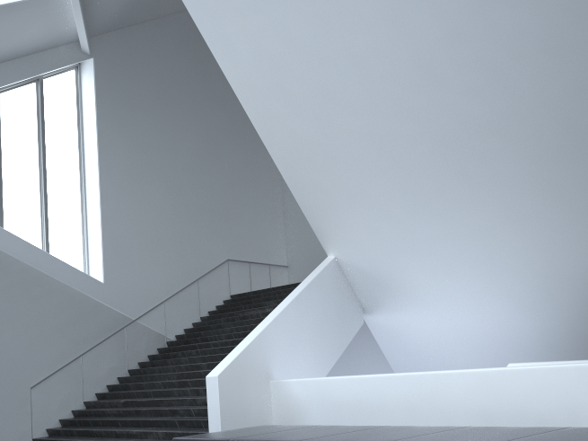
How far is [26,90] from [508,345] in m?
12.8

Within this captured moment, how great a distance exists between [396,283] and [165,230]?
7.65 meters

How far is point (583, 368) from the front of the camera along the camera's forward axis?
32.0ft

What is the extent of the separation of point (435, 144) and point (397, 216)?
2709 mm

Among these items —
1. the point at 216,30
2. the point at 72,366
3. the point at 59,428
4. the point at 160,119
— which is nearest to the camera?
the point at 216,30

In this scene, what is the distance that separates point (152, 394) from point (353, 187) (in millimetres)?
6439

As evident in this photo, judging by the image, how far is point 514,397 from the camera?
34.3 ft

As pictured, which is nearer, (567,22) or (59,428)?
(567,22)

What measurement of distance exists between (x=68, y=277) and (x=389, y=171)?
8.87 metres

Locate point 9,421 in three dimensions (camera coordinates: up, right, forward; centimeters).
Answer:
(-430, -608, 1700)

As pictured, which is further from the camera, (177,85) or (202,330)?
(177,85)

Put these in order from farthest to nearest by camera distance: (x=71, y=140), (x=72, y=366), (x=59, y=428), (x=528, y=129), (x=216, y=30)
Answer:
(x=71, y=140), (x=72, y=366), (x=59, y=428), (x=216, y=30), (x=528, y=129)

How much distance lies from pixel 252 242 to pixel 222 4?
521 inches

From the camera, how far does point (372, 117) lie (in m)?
13.2

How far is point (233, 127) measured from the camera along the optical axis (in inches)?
1019

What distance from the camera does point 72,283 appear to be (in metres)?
19.1

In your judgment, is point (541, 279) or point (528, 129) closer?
point (528, 129)

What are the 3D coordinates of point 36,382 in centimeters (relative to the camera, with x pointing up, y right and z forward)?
(-361, -574, 1775)

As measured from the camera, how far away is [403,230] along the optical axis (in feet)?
50.7

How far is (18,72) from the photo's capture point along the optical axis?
18835mm

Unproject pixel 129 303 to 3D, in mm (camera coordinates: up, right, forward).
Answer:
(-2139, -4241, 20616)

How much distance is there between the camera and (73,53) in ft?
67.0

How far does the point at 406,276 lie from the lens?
16.9m
